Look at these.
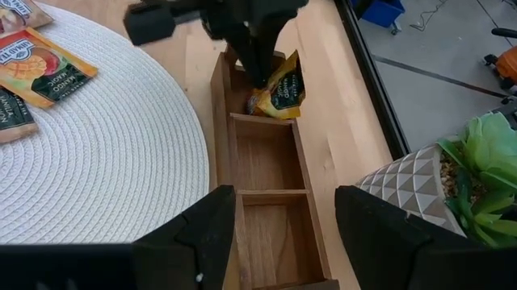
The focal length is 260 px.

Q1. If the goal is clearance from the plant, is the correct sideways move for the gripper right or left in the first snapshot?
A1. left

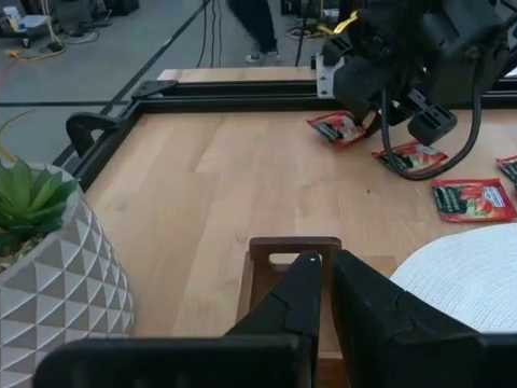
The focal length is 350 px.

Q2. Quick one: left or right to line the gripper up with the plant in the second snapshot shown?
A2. left

